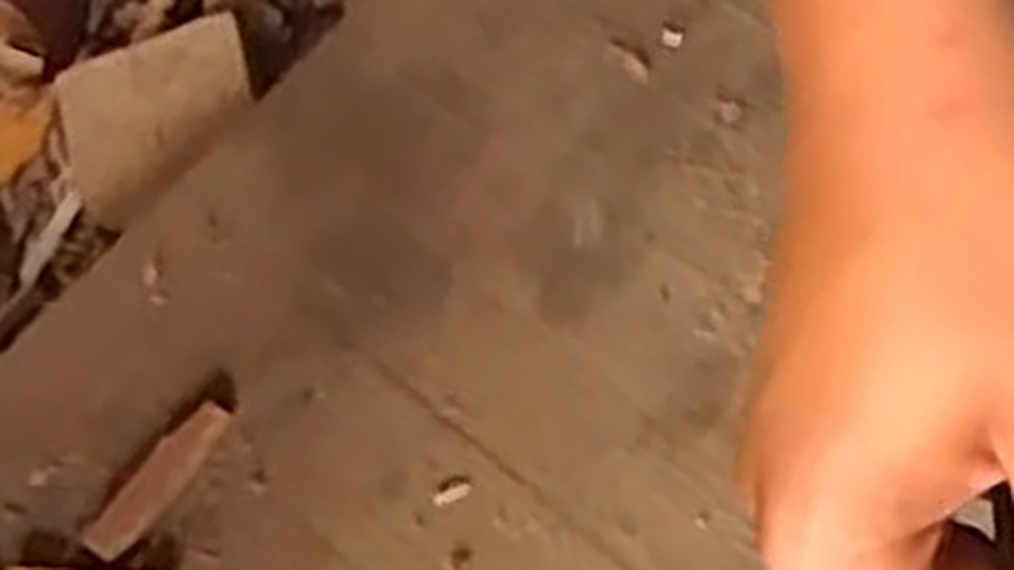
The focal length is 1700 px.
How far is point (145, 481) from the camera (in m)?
0.47
